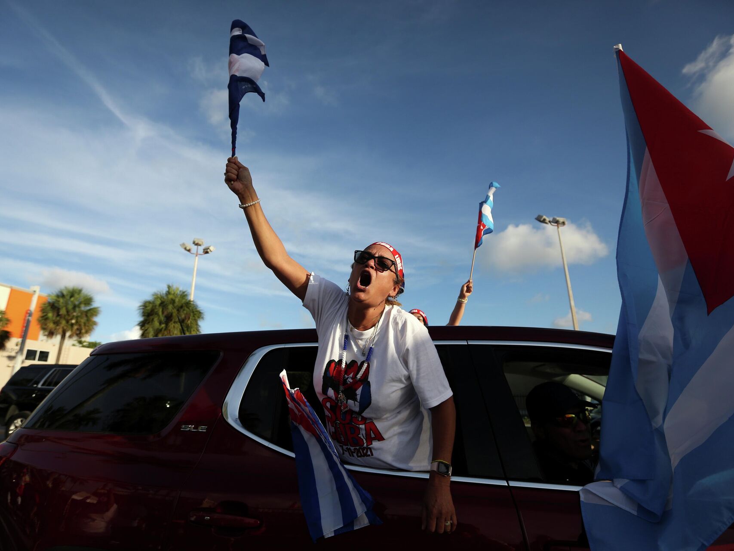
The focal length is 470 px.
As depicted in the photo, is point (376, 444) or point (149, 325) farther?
point (149, 325)

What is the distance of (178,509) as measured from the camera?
5.88ft

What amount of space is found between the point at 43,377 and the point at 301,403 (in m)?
12.7

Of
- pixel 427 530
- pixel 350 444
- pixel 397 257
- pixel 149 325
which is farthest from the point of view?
pixel 149 325

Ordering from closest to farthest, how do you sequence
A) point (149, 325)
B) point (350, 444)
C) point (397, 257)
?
1. point (350, 444)
2. point (397, 257)
3. point (149, 325)

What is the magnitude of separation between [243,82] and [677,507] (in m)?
2.44

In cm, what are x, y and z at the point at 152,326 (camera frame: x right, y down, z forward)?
(-1142, 270, 2525)

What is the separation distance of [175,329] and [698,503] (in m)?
26.7

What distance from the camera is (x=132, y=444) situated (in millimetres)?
2011

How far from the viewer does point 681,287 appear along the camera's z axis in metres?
1.79

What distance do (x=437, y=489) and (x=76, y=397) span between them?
1812 mm

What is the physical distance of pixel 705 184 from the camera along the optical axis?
1.85m

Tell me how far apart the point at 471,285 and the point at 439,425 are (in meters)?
2.80

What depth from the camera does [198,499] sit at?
1.80 meters

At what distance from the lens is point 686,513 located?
149cm

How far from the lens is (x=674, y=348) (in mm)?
1725

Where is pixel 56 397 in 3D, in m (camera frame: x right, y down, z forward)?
(-1.55, 0.61, 2.37)

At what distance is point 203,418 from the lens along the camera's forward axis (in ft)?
6.60

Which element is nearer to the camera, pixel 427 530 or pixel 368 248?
pixel 427 530

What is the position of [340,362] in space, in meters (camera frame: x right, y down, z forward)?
(-0.11, 0.36, 1.95)

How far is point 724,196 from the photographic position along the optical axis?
179 cm

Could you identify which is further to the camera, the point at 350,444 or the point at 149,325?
the point at 149,325

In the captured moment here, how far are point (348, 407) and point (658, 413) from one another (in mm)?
1149
